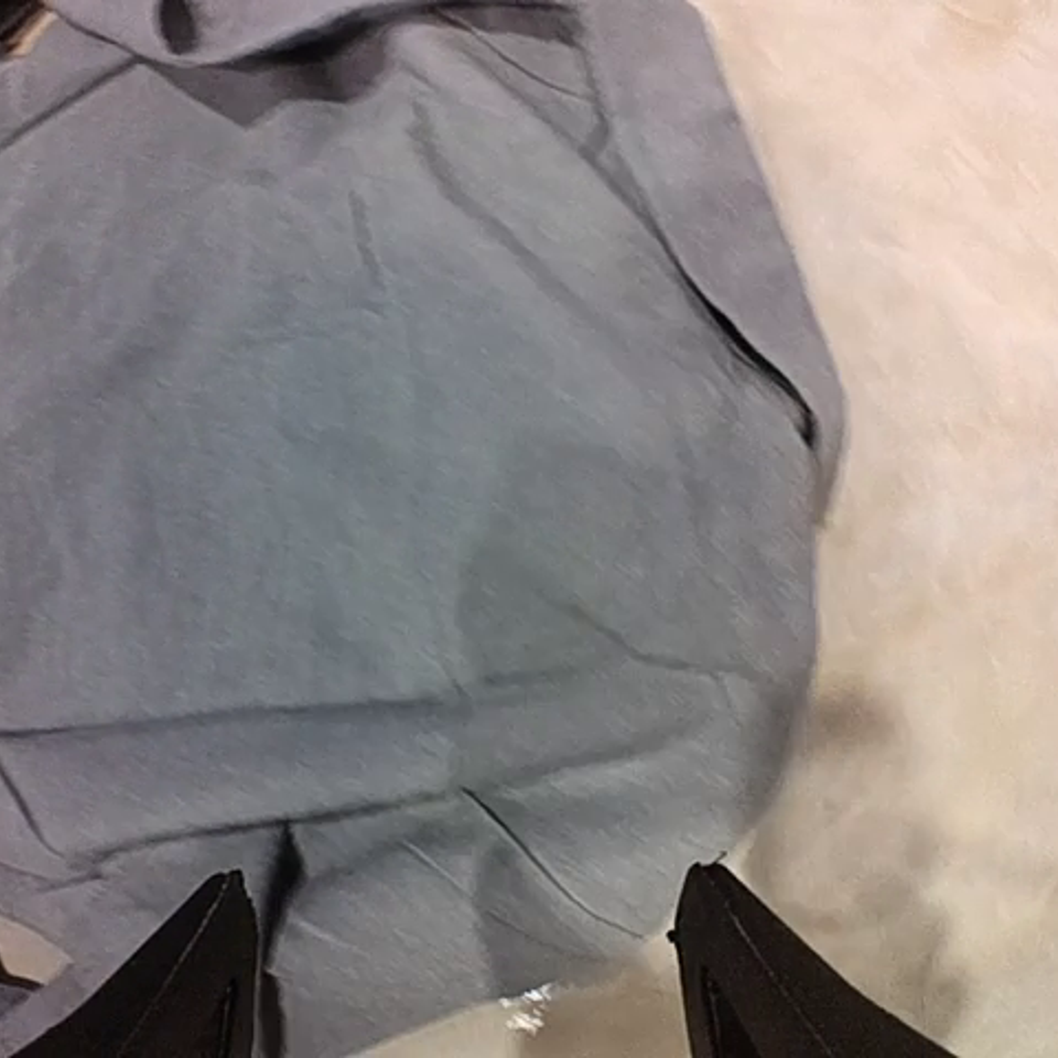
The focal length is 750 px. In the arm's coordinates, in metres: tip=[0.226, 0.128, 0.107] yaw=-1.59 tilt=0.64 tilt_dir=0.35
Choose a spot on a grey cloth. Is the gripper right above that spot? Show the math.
Grey cloth: at (294, 408)
Where the gripper would land: (558, 791)
Offset right in the picture ≈ -0.076 m
Offset up in the picture ≈ 0.109 m
Picture right, in the arm's axes = (cos(yaw), sin(yaw)) = (cos(-1.59), sin(-1.59)) = (-0.019, -1.000)
Picture up, in the arm's axes = (-sin(yaw), cos(yaw)) = (1.000, -0.019)
Move = offset right * picture right + offset up * picture up = -0.076 * (-0.019, -1.000) + 0.109 * (1.000, -0.019) = (0.110, 0.074) m
Target = tip + move = (0.226, 0.128) + (0.110, 0.074) = (0.336, 0.202) m
Distance to move = sqrt(0.110^2 + 0.074^2) = 0.133 m
Lined up (within 0.02 m)? 0.133 >= 0.02, so no
